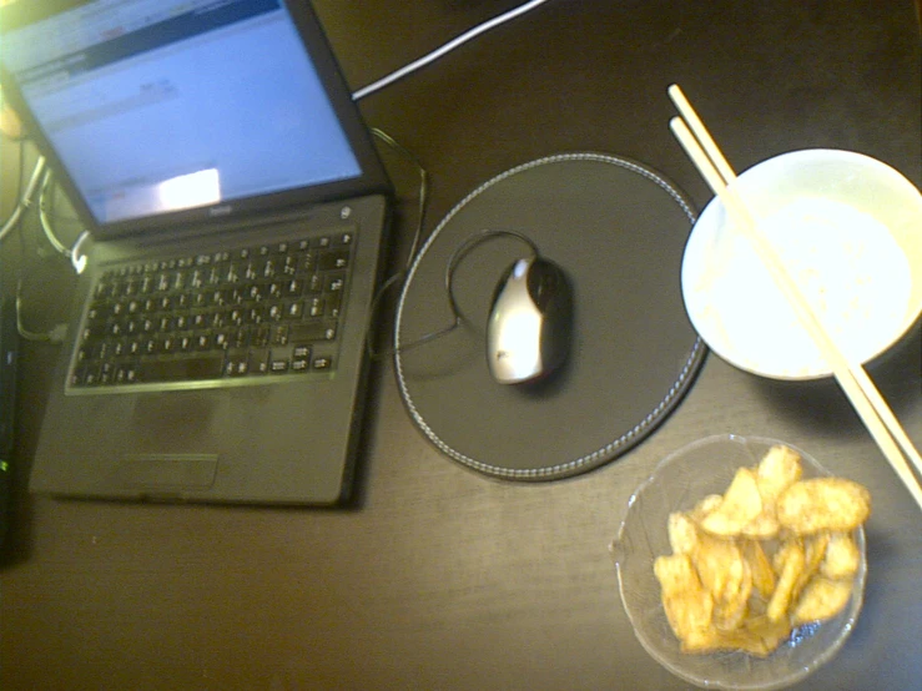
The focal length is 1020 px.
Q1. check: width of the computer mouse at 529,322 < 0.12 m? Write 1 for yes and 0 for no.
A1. 1

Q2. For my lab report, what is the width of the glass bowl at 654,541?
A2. Close to 0.179 m.

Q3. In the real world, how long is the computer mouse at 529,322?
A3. 0.104 m, roughly.

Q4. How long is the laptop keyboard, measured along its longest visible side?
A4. 0.264 m.

